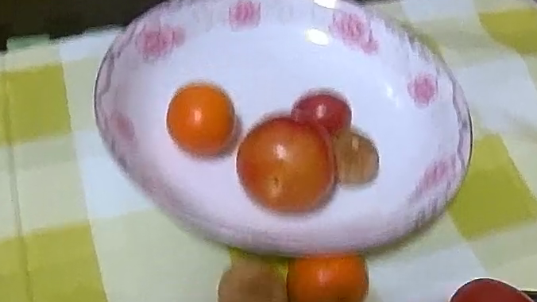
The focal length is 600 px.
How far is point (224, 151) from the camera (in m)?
0.29
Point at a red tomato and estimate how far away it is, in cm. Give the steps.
Pixel: (326, 109)
Edges: (299, 99), (350, 121)
Apparent size = sqrt((350 - 299)**2 + (121 - 99)**2) = 56 px
Real size ~ 2.7 cm
Depth = focal length * real size / apparent size = 600 * 2.7 / 56 = 28.9 cm
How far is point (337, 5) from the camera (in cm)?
33.3
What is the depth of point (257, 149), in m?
0.25
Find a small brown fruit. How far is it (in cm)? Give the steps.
Pixel: (352, 149)
Edges: (353, 129), (360, 185)
Apparent size = sqrt((360 - 353)**2 + (185 - 129)**2) = 56 px
Real size ~ 2.7 cm
Depth = focal length * real size / apparent size = 600 * 2.7 / 56 = 28.9 cm
